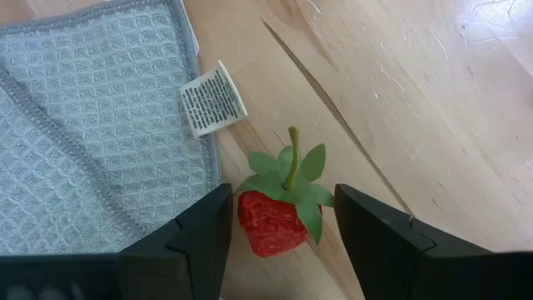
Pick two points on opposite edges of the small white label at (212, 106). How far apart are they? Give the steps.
Real size ≈ 2.4 cm
Edges: (199, 77), (222, 127)
Size in pixels = √((222 - 199)² + (127 - 77)²) = 55 px
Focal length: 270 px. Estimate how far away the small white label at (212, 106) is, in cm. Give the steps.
Depth = focal length × real size / size in pixels = 270 × 2.4 / 55 = 11.8 cm
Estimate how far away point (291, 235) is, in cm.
9.7
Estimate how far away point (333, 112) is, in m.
0.12
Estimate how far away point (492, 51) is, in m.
0.12
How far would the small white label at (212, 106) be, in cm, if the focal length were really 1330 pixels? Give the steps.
Depth = focal length × real size / size in pixels = 1330 × 2.4 / 55 = 58.0 cm
